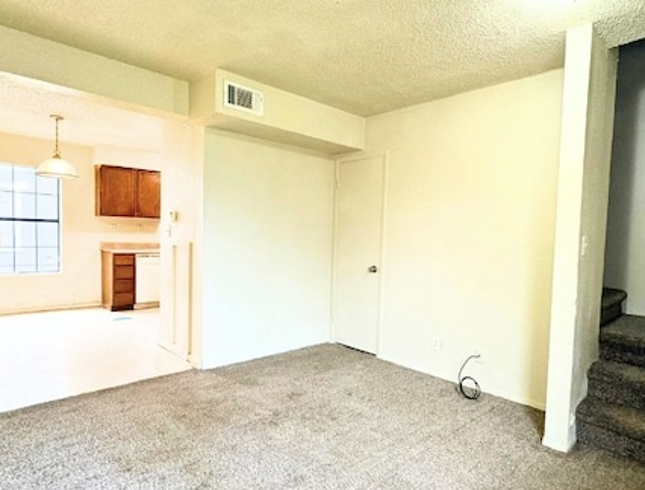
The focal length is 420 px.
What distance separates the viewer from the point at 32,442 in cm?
254

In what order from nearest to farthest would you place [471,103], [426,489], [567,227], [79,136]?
1. [426,489]
2. [567,227]
3. [471,103]
4. [79,136]

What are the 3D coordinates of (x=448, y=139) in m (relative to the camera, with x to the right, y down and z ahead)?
(1.16, -0.95, 3.75)

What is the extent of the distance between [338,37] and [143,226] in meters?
5.98

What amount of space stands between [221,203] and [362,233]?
4.99 ft

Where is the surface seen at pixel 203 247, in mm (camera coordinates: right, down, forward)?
(-1076, 28, 3897)

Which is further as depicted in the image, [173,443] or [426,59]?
[426,59]

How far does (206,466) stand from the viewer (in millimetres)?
2269

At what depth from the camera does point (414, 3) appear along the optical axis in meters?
2.32

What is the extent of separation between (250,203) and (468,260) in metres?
2.17

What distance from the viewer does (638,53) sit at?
10.8 feet

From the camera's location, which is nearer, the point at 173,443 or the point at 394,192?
the point at 173,443

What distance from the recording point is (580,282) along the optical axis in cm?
242

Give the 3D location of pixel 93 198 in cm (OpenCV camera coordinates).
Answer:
(-370, -74, 705)

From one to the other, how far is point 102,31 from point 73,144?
4532mm

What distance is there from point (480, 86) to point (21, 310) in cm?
691

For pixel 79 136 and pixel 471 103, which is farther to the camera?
pixel 79 136

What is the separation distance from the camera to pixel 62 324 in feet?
18.9

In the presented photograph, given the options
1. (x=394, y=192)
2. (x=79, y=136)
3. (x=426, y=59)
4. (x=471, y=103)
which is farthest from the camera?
(x=79, y=136)

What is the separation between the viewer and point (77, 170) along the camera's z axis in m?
6.81

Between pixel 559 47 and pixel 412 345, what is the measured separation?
8.96 ft

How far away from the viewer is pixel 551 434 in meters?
2.45

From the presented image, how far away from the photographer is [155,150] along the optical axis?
7.05 metres
